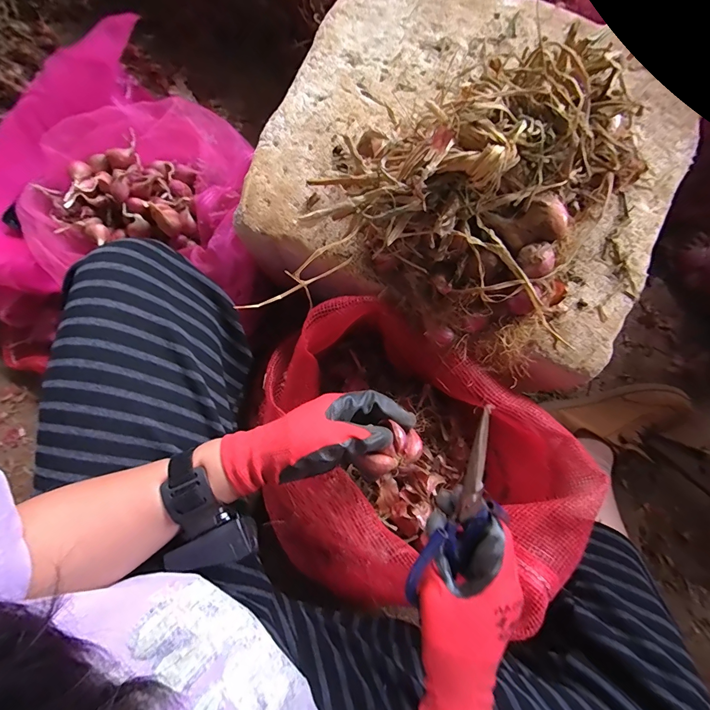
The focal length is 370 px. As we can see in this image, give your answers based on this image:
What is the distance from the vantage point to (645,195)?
15.89 inches

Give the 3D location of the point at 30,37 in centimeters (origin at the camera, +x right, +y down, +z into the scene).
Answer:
(-72.5, -71.0, 83.6)

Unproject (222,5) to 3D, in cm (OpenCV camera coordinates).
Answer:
(-28.4, -75.0, 80.2)

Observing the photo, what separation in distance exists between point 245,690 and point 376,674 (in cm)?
15.7

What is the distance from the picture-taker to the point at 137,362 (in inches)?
14.41

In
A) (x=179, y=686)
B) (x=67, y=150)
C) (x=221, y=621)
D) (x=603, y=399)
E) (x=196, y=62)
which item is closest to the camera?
(x=179, y=686)

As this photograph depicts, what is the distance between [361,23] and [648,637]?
2.510ft

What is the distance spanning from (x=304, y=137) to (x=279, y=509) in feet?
1.408

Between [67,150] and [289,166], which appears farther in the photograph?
[67,150]

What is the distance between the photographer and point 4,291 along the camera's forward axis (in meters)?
0.620

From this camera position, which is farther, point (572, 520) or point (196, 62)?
point (196, 62)

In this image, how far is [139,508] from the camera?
30.7cm

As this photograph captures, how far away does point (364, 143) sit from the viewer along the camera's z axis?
15.03 inches

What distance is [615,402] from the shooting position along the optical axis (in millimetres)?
623

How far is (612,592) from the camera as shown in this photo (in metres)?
0.443

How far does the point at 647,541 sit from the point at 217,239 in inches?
34.71

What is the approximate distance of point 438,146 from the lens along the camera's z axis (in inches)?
10.64

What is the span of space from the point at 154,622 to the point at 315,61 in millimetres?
567

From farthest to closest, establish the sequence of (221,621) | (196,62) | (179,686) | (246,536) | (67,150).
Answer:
(196,62) > (67,150) > (246,536) > (221,621) > (179,686)

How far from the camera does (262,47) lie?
80.9cm

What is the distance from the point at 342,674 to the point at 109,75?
3.361 feet

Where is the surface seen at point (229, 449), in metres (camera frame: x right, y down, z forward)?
(-0.105, 0.078, 0.312)

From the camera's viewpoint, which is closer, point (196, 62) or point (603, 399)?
point (603, 399)
